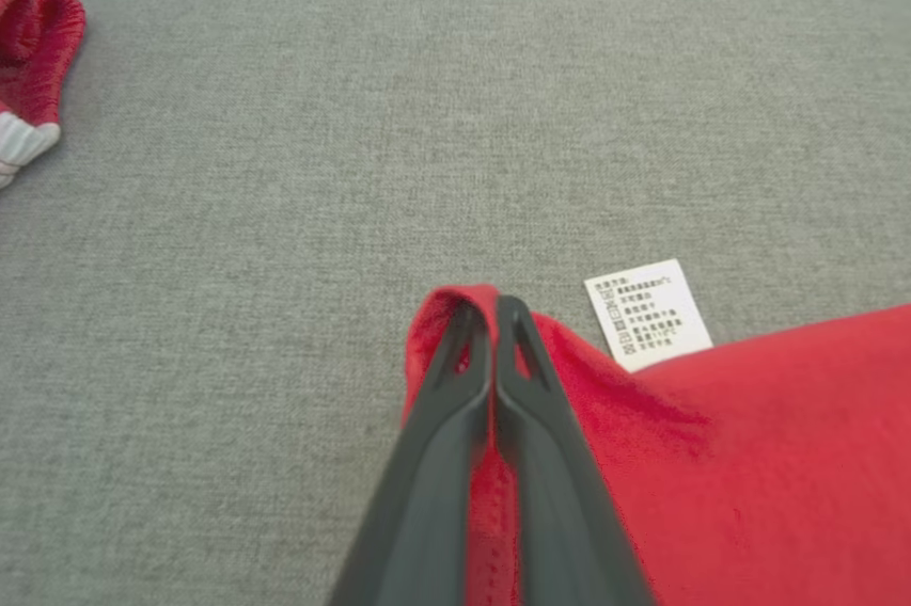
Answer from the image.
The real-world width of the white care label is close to 1.0 inches.
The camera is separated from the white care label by 5.1 inches.
